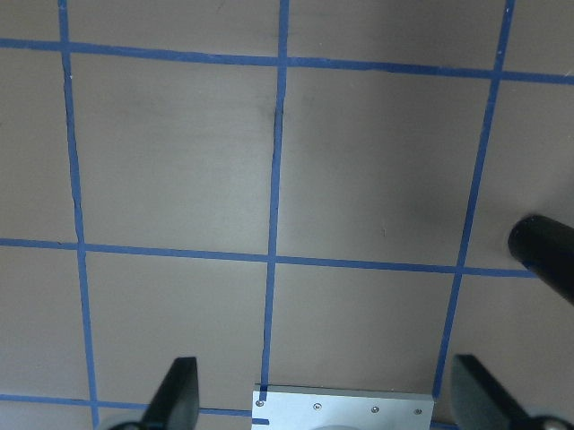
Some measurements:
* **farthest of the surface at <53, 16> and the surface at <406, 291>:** the surface at <406, 291>
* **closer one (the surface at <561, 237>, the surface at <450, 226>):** the surface at <561, 237>
